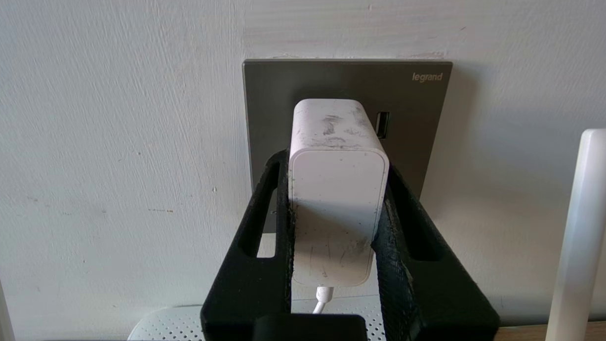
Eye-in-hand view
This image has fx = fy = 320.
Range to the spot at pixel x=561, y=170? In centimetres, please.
17.8 centimetres from the camera.
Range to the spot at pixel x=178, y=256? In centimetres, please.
19.0 centimetres from the camera.
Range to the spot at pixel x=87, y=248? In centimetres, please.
18.4 centimetres from the camera.
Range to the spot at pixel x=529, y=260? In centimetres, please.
20.9 centimetres from the camera.
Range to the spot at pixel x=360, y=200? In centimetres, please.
10.1 centimetres from the camera.
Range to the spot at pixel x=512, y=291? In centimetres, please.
22.2 centimetres from the camera.
